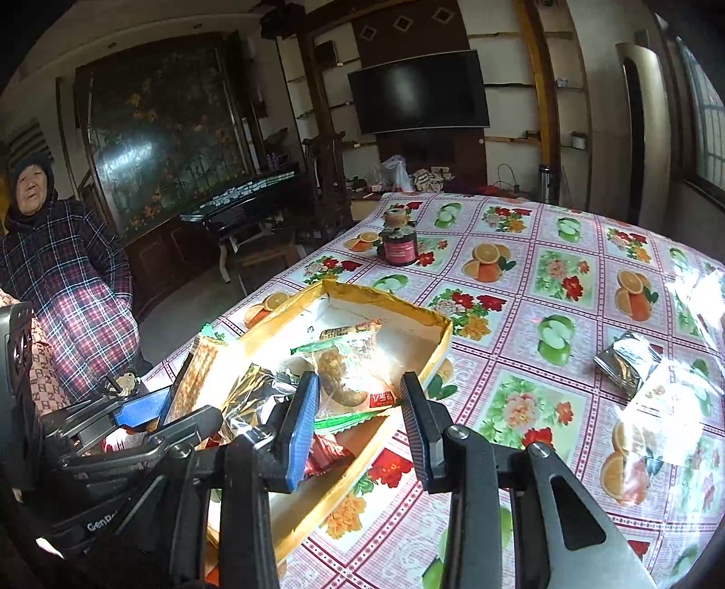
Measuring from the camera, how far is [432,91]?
1698mm

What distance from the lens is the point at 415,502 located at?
0.168 metres

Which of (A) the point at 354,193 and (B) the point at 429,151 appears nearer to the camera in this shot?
(B) the point at 429,151

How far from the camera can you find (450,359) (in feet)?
0.909

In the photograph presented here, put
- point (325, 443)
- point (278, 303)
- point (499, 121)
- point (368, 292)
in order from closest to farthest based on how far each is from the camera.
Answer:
1. point (325, 443)
2. point (368, 292)
3. point (278, 303)
4. point (499, 121)

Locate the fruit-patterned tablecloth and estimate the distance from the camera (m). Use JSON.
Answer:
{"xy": [520, 317], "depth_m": 0.298}

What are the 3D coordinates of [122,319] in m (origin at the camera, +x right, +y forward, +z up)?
(-0.779, 0.673, -0.042)

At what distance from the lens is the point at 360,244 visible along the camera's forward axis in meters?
0.533

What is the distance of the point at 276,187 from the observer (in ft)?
5.564

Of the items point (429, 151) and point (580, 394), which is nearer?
point (580, 394)

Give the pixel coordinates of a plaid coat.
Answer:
[68,271]

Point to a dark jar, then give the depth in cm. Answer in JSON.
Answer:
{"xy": [399, 244], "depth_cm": 42.6}

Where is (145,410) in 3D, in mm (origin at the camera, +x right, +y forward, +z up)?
(-146, 139, -71)

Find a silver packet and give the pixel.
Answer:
(627,362)

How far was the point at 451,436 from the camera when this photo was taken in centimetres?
7.5

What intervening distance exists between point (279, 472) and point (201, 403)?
0.349 ft

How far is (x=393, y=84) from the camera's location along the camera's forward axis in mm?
1817

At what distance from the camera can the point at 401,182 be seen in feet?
6.973

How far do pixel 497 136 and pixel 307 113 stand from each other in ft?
6.462

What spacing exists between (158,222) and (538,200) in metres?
3.419
